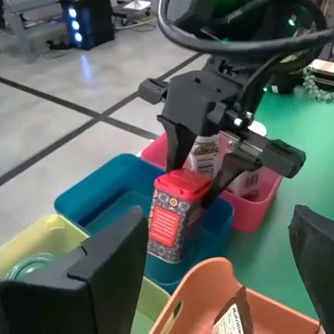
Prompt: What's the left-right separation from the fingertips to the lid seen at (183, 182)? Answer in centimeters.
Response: left: 1.8 cm

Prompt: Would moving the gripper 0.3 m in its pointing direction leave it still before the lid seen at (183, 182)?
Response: no

